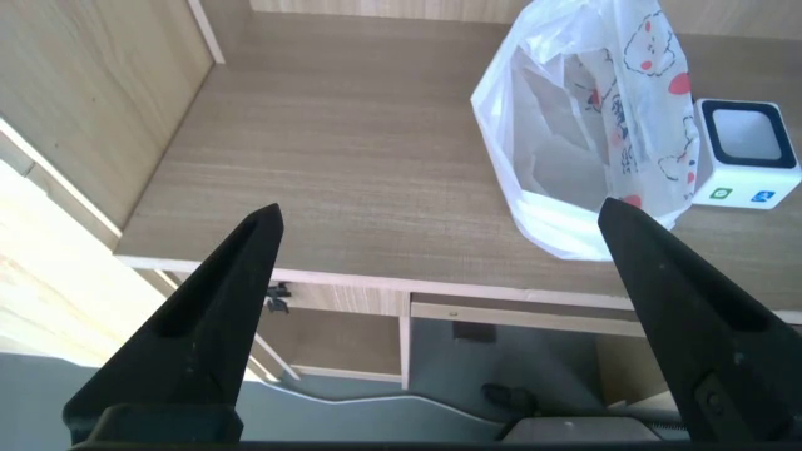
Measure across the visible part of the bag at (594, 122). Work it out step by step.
Real size ≈ 22.0 cm
Endpoints: (490, 158), (691, 89)
Size in pixels = √((691 - 490)² + (158 - 89)²) = 213 px
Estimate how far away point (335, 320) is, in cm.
99.5
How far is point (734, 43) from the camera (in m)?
0.647
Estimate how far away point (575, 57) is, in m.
0.561
